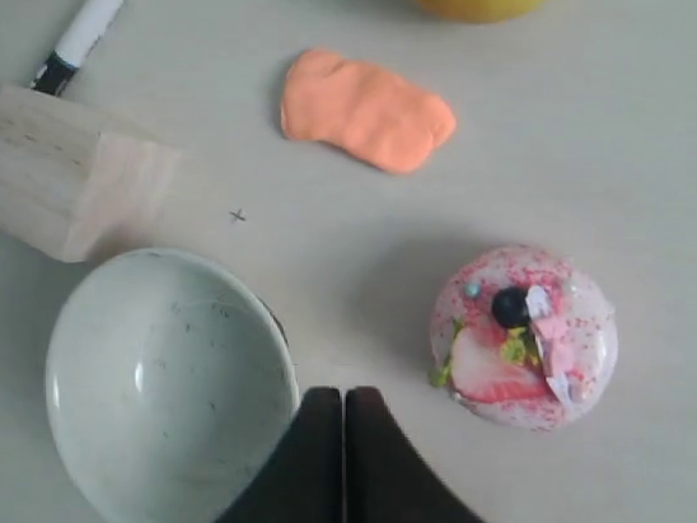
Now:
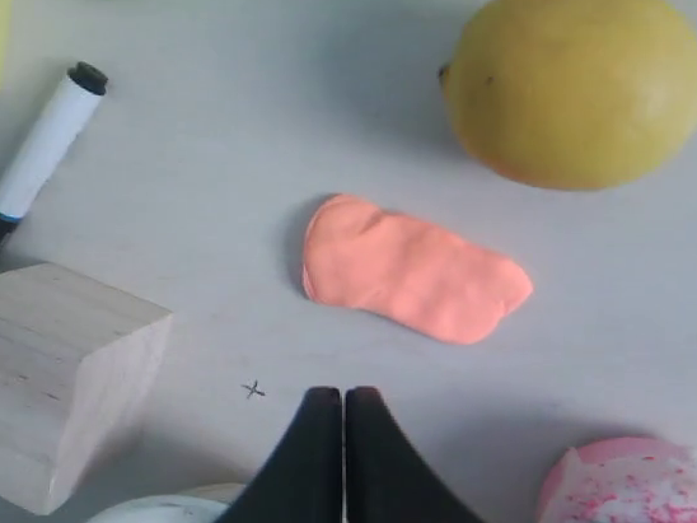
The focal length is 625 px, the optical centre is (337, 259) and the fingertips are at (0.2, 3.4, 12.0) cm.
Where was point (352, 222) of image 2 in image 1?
[320, 68]
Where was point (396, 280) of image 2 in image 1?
[349, 115]
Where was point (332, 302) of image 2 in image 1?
[300, 135]
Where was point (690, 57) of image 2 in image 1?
out of view
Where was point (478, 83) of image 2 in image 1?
out of view
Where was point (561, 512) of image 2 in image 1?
[449, 284]
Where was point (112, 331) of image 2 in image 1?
[129, 135]
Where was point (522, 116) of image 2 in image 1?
out of view
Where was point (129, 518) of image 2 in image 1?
[125, 262]
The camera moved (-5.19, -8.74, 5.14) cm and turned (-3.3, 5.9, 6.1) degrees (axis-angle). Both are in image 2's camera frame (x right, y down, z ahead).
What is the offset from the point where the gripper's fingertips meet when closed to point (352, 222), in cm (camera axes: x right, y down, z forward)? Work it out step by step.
Match in image 1: (320, 68)
Lens distortion: small
With the camera's turn undone = (320, 68) rotated by (3.3, -5.9, -6.1) degrees = (231, 32)
Shift in y = 32 - 222 = -190 px
Pixels from centre = 32 - 259 = -227 px
Depth = (focal length * move down - pixels from centre * move ahead) / shift = (625 * (-8.74) - (-227) * 5.14) / (-190) = (-5462.5 - (-1166.78)) / (-190) = -4295.72 / (-190) = 22.6 cm
Right of the camera = (x - centre x) * depth / focal length = (352 - 337) * 22.6 / 625 = 0.5 cm
Down from the camera = (y - centre y) * depth / focal length = (222 - 259) * 22.6 / 625 = -1.3 cm
Offset = (right, down, depth) - fingertips = (0.5, -1.3, 22.6) - (0.2, 3.4, 12.0) = (0.3, -4.7, 10.6) cm
If I closed now, would that point be between the fingertips? no
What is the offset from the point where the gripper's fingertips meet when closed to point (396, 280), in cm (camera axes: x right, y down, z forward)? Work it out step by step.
Match in image 1: (349, 115)
Lens distortion: small
With the camera's turn undone = (349, 115) rotated by (3.3, -5.9, -6.1) degrees = (267, 79)
Shift in y = 79 - 280 = -201 px
Pixels from centre = 79 - 259 = -180 px
Depth = (focal length * move down - pixels from centre * move ahead) / shift = (625 * (-8.74) - (-180) * 5.14) / (-201) = (-5462.5 - (-925.2)) / (-201) = -4537.3 / (-201) = 22.6 cm
Right of the camera = (x - centre x) * depth / focal length = (396 - 337) * 22.6 / 625 = 2.1 cm
Down from the camera = (y - centre y) * depth / focal length = (280 - 259) * 22.6 / 625 = 0.8 cm
Offset = (right, down, depth) - fingertips = (2.1, 0.8, 22.6) - (0.2, 3.4, 12.0) = (1.9, -2.6, 10.6) cm
If I closed now, would that point be between the fingertips? no
